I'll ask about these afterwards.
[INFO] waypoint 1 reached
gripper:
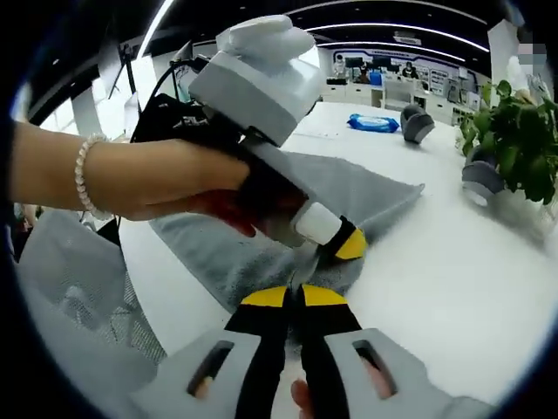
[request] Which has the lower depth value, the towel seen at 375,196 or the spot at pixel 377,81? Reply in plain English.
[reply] The towel seen at 375,196 is closer to the camera.
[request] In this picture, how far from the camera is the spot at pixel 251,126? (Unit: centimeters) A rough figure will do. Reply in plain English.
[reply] About 8 centimetres from the camera.
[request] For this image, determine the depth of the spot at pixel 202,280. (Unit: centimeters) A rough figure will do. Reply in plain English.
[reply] The spot at pixel 202,280 sits about 20 centimetres away.
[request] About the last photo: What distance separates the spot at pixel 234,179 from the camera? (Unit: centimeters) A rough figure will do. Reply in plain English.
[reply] It's about 9 centimetres away.
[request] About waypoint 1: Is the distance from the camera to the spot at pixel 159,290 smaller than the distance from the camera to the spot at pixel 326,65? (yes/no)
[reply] yes
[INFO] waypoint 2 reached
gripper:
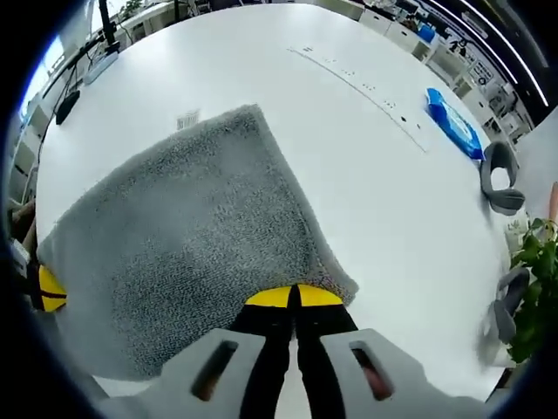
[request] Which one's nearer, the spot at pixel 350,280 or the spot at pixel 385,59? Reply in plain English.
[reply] The spot at pixel 350,280 is closer to the camera.
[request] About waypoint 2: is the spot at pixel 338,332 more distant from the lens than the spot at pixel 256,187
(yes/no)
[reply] no
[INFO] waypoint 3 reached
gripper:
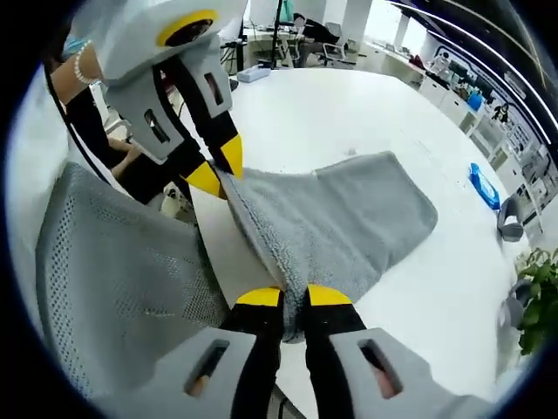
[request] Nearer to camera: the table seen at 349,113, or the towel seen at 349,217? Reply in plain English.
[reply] The towel, by the look of it.
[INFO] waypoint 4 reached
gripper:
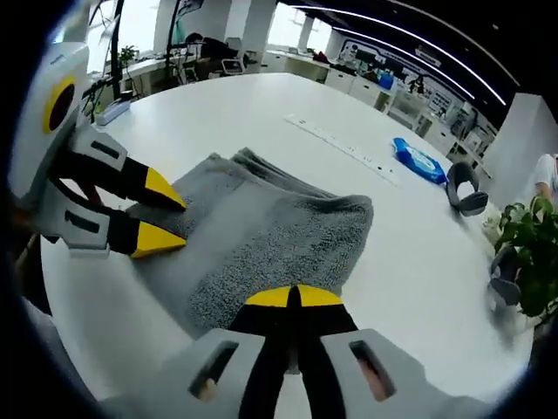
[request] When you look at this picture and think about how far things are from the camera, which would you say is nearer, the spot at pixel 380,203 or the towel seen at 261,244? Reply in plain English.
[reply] The towel seen at 261,244 is closer.
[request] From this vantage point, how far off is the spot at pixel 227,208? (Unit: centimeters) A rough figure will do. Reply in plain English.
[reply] It's about 17 centimetres away.
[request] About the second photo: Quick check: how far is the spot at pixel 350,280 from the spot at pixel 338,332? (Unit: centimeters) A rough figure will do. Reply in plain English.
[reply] That's roughly 7 centimetres.
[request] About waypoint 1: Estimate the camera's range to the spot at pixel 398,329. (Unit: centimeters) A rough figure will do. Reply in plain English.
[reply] That's 13 centimetres.
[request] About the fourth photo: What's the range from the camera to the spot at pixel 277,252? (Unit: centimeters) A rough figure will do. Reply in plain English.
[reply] About 15 centimetres from the camera.
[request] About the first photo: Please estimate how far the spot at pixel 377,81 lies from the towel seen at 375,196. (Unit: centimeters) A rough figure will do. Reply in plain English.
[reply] Somewhere around 341 centimetres.
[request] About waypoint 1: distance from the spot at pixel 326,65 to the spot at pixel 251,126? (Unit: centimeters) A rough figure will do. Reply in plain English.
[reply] It's about 765 centimetres.
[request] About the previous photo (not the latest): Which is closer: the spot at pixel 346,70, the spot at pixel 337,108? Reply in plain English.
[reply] The spot at pixel 337,108 is nearer the lens.
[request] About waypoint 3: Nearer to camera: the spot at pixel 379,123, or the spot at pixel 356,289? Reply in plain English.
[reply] Pretty sure it's the spot at pixel 356,289.
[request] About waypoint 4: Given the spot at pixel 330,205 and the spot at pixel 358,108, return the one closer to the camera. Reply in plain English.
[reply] Going with the spot at pixel 330,205.
